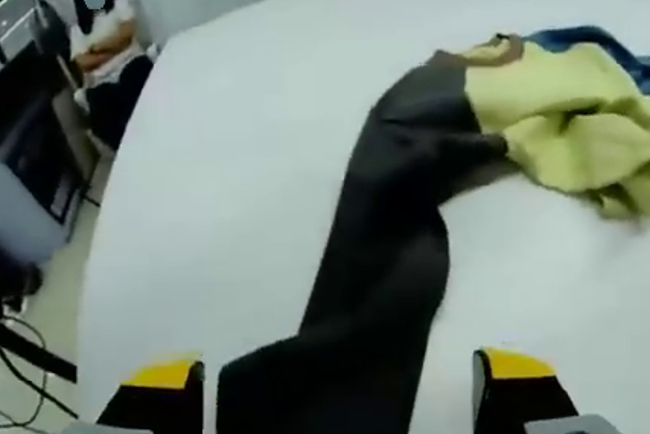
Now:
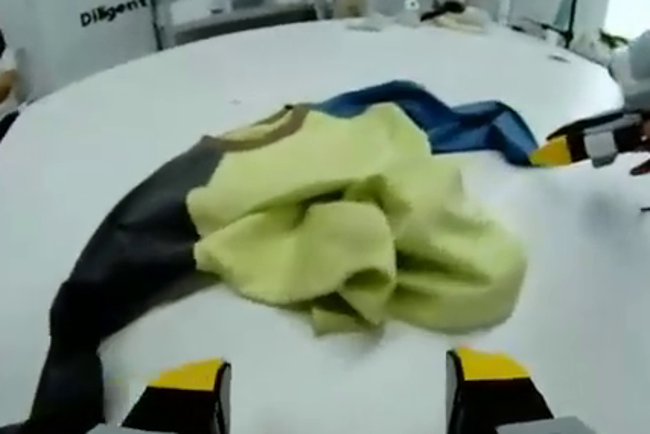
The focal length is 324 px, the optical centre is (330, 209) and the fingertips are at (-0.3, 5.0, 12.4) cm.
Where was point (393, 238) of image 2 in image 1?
out of view
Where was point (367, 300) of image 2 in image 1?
[648, 189]
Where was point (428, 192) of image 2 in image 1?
out of view
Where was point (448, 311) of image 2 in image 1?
out of view
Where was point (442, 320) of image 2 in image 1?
out of view
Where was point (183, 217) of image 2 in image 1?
[466, 114]
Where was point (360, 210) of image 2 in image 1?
[622, 120]
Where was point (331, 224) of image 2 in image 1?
[602, 129]
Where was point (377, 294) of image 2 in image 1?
out of view
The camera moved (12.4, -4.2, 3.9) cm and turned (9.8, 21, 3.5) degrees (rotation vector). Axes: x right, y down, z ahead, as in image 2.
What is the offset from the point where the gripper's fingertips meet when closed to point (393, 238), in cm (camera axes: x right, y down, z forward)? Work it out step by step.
Same point in image 1: out of view, so can't triangulate
Depth by eye ≈ 17.3 cm
Right of the camera = (x - centre x) × depth / focal length = (393 - 330) × 17.3 / 324 = 3.4 cm
Down from the camera = (y - centre y) × depth / focal length = (238 - 209) × 17.3 / 324 = 1.5 cm
From the fingertips = (right, down, depth) - fingertips = (3.4, 1.5, 17.3) - (-0.3, 5.0, 12.4) = (3.7, -3.5, 4.9) cm
If I closed now, would that point be between the fingertips? no
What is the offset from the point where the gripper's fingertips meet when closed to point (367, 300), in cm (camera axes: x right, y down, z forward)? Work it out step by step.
Same point in image 1: (648, 189)
Lens distortion: too large to triangulate
Depth by eye ≈ 16.4 cm
Right of the camera = (x - centre x) × depth / focal length = (367 - 330) × 16.4 / 324 = 1.9 cm
Down from the camera = (y - centre y) × depth / focal length = (300 - 209) × 16.4 / 324 = 4.6 cm
From the fingertips = (right, down, depth) - fingertips = (1.9, 4.6, 16.4) - (-0.3, 5.0, 12.4) = (2.2, -0.4, 4.0) cm
If I closed now, would that point be between the fingertips? no
